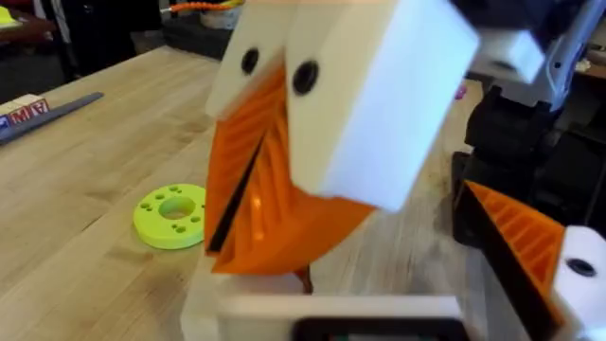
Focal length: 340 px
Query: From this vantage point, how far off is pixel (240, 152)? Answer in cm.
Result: Approx. 15.0 cm
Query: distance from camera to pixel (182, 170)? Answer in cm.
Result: Approx. 46.2 cm
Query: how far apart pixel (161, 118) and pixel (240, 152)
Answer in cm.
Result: Approx. 47.1 cm
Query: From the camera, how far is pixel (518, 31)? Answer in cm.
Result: Approx. 10.4 cm
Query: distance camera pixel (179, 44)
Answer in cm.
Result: Approx. 83.2 cm
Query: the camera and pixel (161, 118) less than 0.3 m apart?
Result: No
